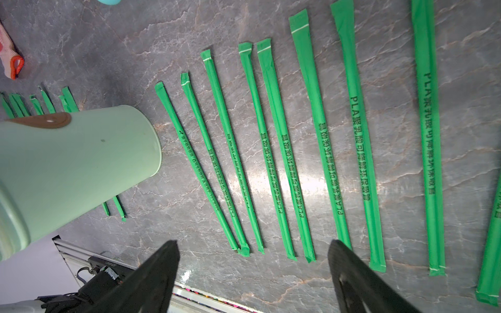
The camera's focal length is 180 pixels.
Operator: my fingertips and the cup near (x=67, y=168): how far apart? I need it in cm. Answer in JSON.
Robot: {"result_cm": 18.4}
